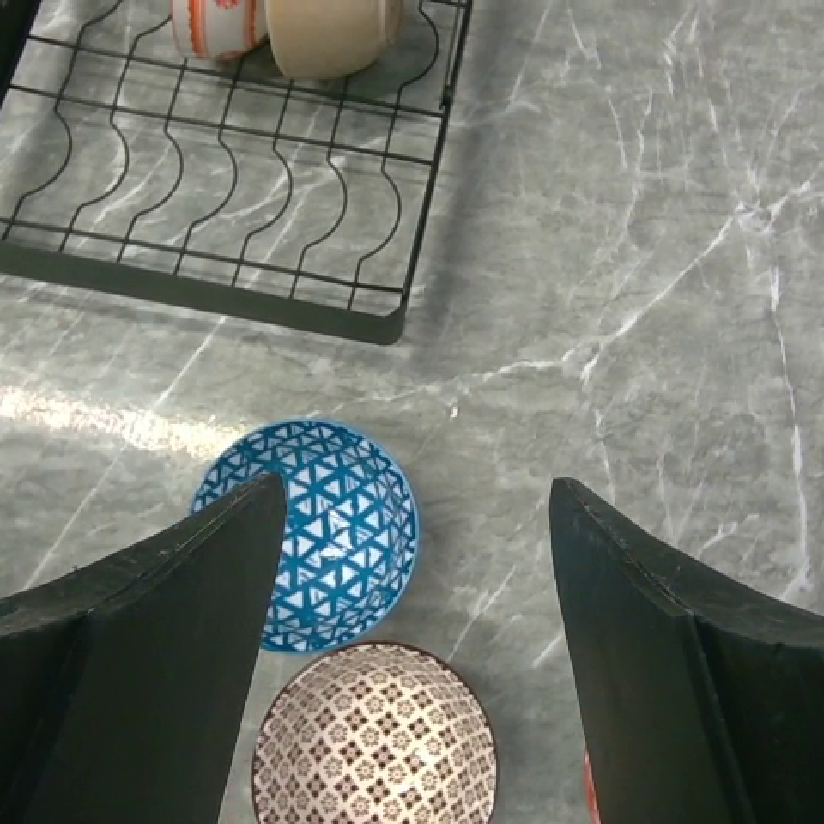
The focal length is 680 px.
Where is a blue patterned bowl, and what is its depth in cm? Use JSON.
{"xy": [352, 524], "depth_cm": 38.9}
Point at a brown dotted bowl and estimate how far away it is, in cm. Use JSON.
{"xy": [376, 737], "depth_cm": 35.7}
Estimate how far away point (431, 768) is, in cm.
34.9
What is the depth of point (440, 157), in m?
0.42
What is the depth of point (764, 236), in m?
0.46
